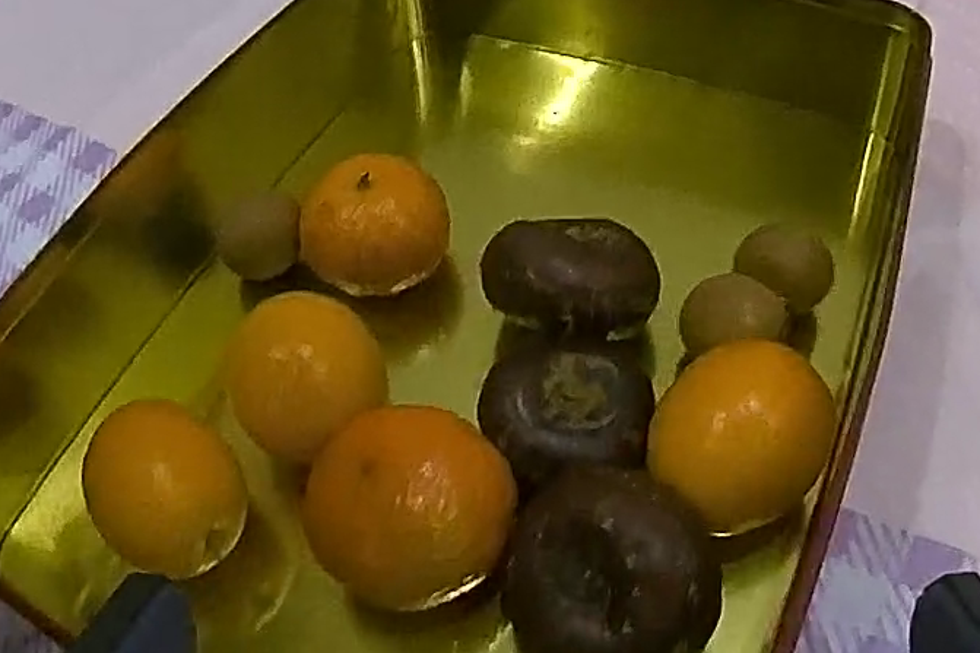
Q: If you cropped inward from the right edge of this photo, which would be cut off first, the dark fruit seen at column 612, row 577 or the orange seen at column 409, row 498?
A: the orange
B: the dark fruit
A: B
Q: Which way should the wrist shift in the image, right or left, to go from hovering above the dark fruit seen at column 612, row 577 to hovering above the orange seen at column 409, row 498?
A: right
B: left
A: B
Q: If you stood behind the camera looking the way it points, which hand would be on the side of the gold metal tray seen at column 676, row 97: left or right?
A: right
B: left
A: A
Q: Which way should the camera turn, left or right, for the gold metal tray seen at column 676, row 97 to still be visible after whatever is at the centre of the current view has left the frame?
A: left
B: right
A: B
